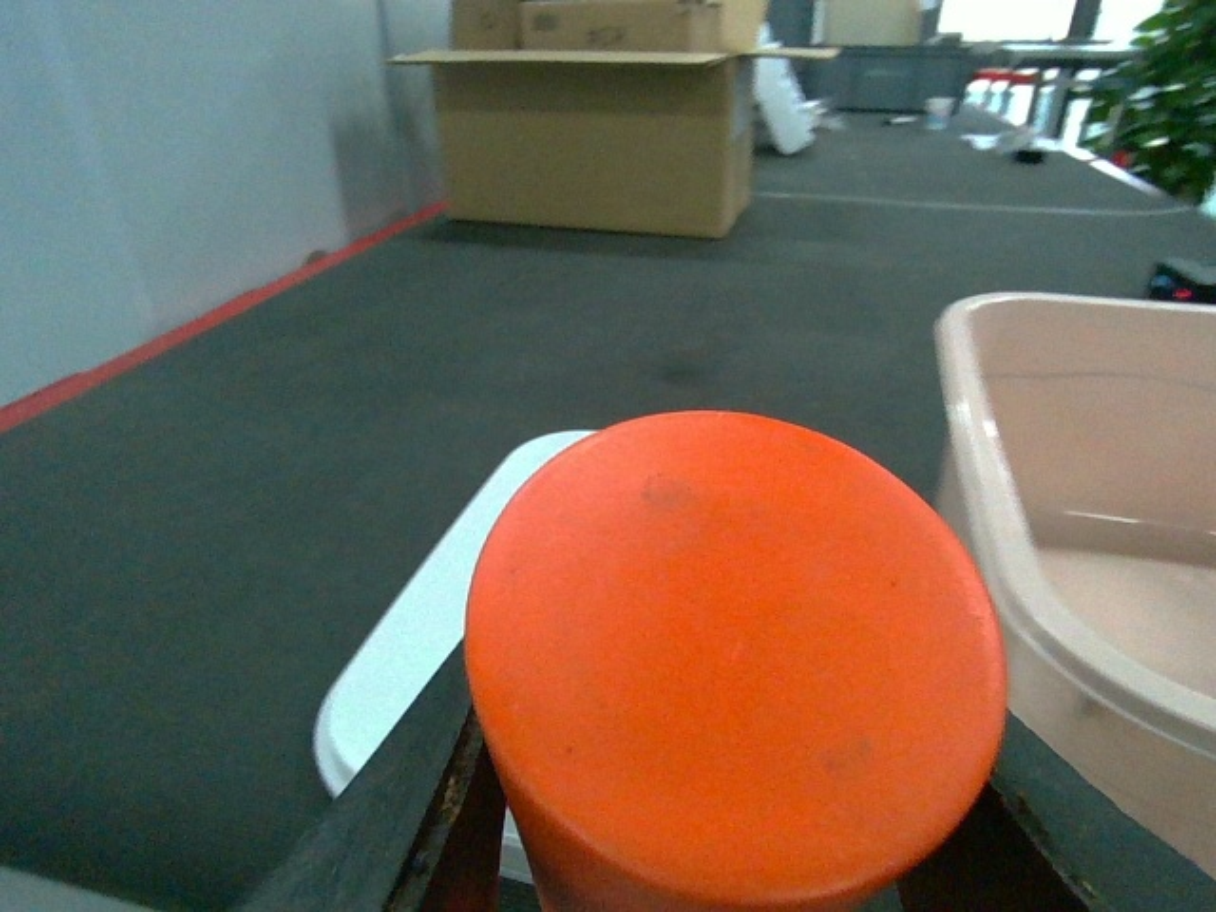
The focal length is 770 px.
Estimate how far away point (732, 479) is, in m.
0.069
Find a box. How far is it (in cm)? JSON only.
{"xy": [990, 498], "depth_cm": 25.8}
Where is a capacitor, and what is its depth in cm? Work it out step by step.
Location: (738, 656)
Edge pixels: (466, 661), (1004, 661)
Size in pixels = 1004 - 466 = 538 px
Physical size: about 4.5 cm
Distance from the camera = focal length * physical size / size in pixels = 770 * 4.5 / 538 = 6.4 cm
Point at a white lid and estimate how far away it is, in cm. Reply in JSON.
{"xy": [422, 635], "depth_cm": 40.6}
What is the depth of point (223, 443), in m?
0.628
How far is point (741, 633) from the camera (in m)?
0.062
